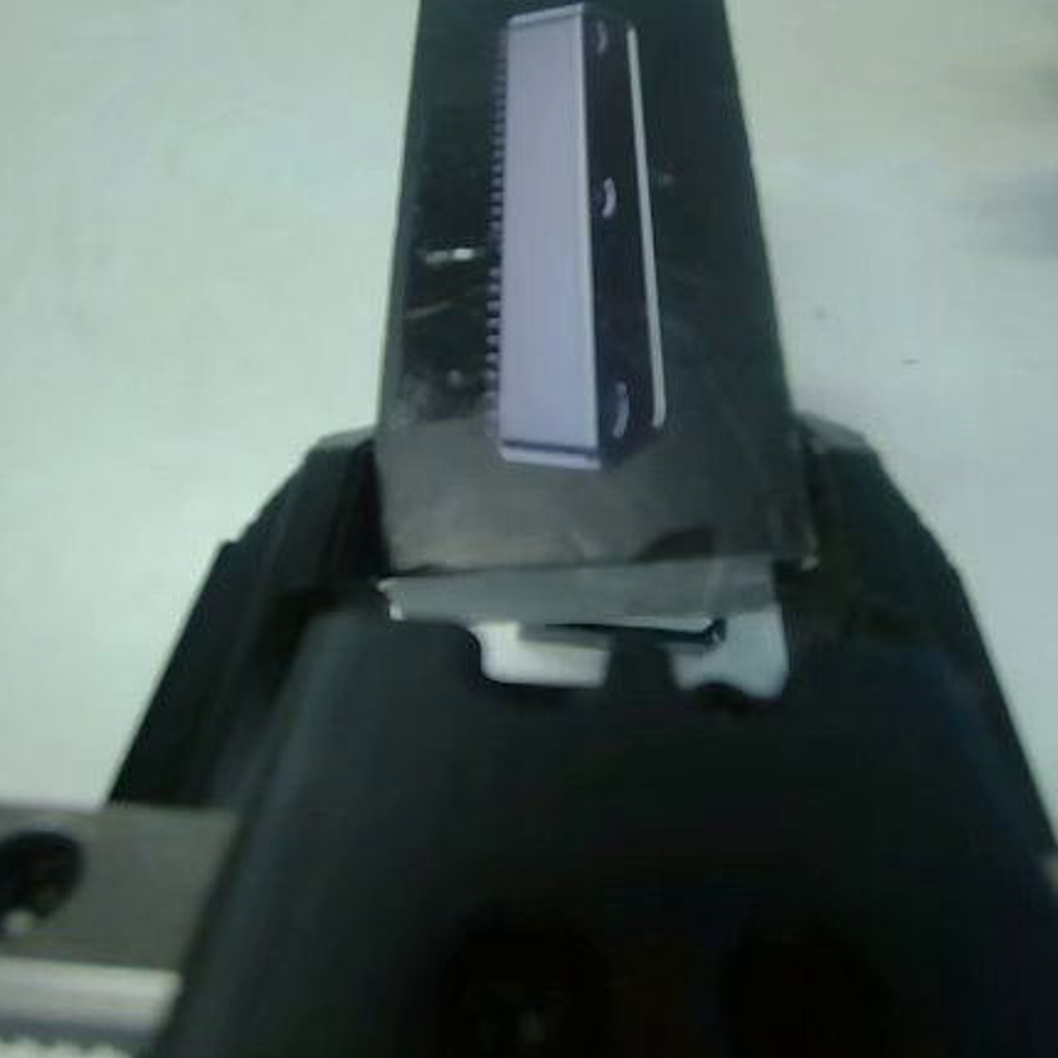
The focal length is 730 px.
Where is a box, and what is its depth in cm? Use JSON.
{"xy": [588, 437], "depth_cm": 9.4}
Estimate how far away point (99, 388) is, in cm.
21.4
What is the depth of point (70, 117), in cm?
25.5
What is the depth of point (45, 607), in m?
0.188
